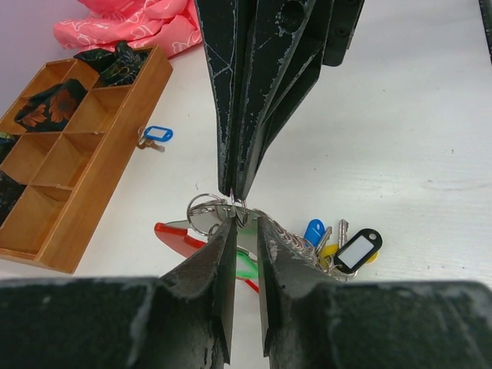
Question: How far would the fingers have to move in a straight line to touch the loose blue-tagged key at (156,134)?
Answer: approx. 31.2 centimetres

Question: What's the spacing between the jaw tips and the red strap at (175,237)?
Answer: approx. 5.5 centimetres

Question: Figure out whether the flat silvery key at (224,211) lies left or right of the hand.
Answer: left

Question: Distance of the green tag at (246,265) from the gripper fingertips?
Answer: approx. 4.4 centimetres

